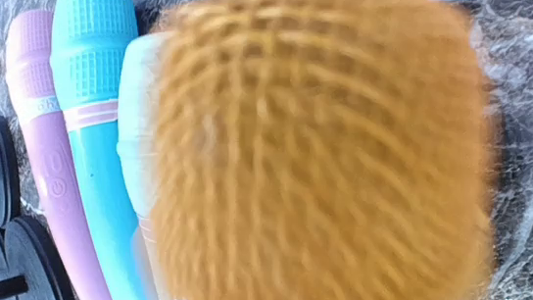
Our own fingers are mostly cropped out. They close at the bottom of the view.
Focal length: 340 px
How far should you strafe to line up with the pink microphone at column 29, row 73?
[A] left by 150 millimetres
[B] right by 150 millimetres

A

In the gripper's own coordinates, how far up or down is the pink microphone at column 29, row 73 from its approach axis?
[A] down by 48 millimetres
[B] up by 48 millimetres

B

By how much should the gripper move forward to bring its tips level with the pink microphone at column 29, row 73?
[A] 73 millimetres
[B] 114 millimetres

A

